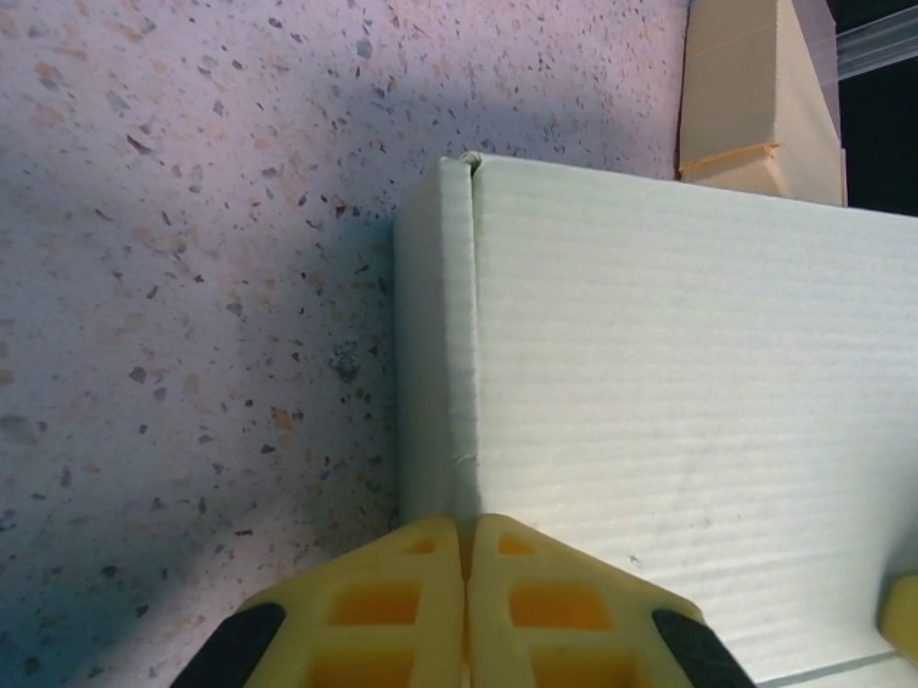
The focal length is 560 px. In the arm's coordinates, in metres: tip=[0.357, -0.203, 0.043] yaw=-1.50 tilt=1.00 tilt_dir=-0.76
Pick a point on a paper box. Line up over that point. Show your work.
Paper box: at (661, 373)
Spot straight below the gripper: (345, 521)
Gap right in the image ≈ 0.042 m
Gap up in the image ≈ 0.031 m
Image right, in the arm's axes = (cos(yaw), sin(yaw)) = (cos(-1.50), sin(-1.50)) = (0.071, -0.997)
Image up, in the arm's axes = (-sin(yaw), cos(yaw)) = (0.997, 0.071)
Move = gap right * image right + gap up * image up = 0.042 * (0.071, -0.997) + 0.031 * (0.997, 0.071) = (0.034, -0.040) m
New position = tip + move = (0.357, -0.203) + (0.034, -0.040) = (0.391, -0.243) m
Length of the move = sqrt(0.034^2 + (-0.040)^2) = 0.052 m
Lined up already (within 0.02 m)? 0.052 >= 0.02, so no
